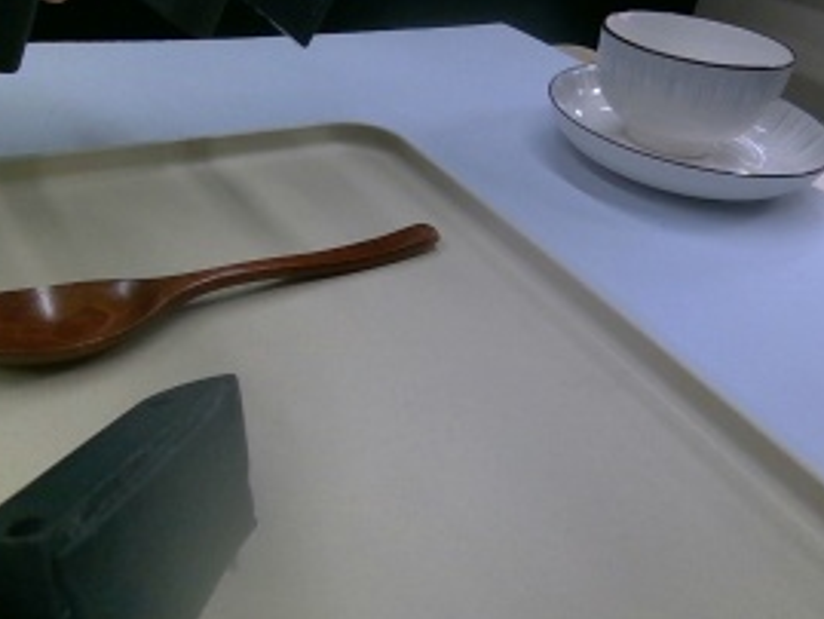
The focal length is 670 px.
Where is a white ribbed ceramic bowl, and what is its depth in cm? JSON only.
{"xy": [693, 72], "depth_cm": 35.1}
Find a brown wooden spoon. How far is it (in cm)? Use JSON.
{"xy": [38, 326], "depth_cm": 21.7}
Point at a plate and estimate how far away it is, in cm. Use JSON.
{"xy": [745, 176], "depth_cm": 34.9}
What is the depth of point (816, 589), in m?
0.191
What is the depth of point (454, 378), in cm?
23.9
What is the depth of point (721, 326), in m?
0.292
